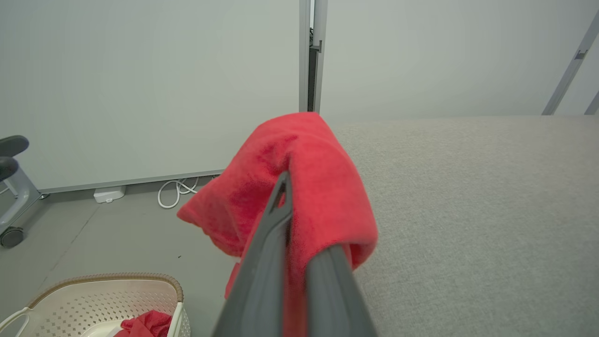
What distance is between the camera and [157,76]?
2.076 ft

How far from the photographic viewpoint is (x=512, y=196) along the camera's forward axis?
0.297 m

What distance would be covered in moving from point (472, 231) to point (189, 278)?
0.621 meters

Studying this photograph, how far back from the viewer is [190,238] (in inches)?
27.09

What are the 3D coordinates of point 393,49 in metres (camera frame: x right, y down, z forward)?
(0.300, -0.366, 0.707)

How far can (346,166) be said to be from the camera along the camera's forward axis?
0.282ft

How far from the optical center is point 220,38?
0.611 meters

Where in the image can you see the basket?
(117,279)

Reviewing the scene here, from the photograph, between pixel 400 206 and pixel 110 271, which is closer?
pixel 400 206

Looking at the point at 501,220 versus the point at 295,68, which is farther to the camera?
the point at 295,68

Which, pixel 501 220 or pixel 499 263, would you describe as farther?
pixel 501 220

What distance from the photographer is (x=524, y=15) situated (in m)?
0.703

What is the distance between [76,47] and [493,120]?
41.02 inches

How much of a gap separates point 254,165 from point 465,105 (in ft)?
3.469

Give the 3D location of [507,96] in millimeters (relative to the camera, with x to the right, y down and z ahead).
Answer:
(849, -283, 886)

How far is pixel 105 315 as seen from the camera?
18.27 inches

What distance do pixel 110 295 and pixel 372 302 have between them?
51.9 centimetres

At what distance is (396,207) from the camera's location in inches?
11.40
